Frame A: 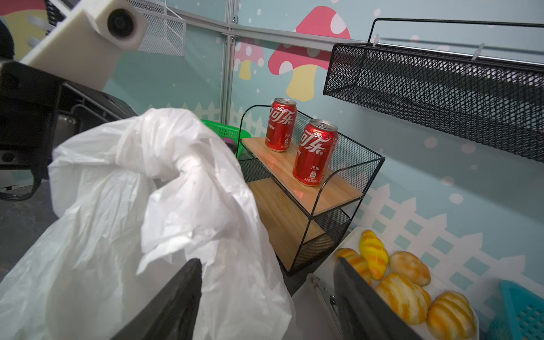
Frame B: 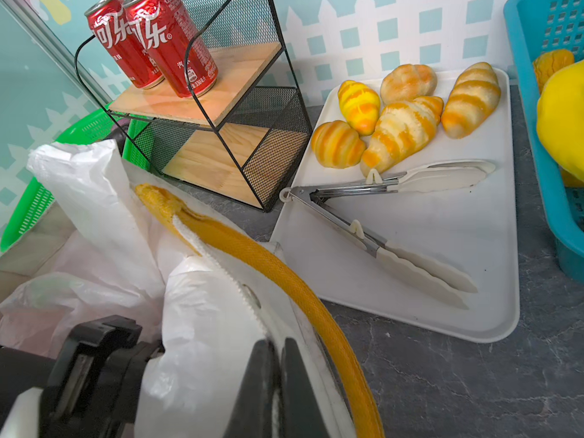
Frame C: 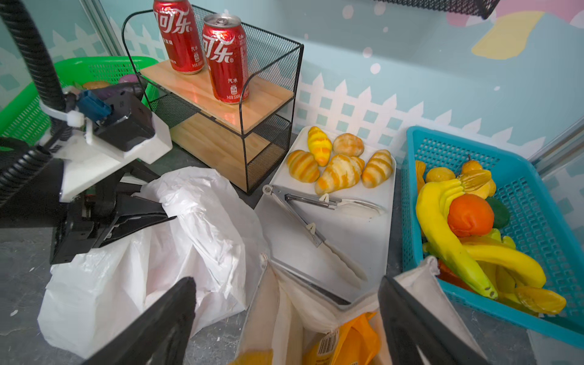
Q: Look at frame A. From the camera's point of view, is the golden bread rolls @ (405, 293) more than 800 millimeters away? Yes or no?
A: No.
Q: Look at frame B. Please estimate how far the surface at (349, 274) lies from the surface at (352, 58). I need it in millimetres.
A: 359 millimeters.
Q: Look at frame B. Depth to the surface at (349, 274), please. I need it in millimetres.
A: 346 millimeters.
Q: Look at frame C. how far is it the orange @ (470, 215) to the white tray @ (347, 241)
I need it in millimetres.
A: 208 millimeters.
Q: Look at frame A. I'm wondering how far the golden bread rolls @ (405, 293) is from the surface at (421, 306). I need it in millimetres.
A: 28 millimeters.
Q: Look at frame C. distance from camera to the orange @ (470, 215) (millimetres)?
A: 344 millimeters.
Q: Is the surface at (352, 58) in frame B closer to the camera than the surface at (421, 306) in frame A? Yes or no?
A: No.
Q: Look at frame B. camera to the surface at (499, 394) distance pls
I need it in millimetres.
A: 257 millimeters.
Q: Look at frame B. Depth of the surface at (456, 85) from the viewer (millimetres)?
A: 410 millimeters.
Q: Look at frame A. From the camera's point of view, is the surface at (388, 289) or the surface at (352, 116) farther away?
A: The surface at (352, 116).
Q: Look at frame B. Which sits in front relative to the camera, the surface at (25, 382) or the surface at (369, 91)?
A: The surface at (25, 382).
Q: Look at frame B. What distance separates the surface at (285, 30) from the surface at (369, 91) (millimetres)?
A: 185 millimeters.
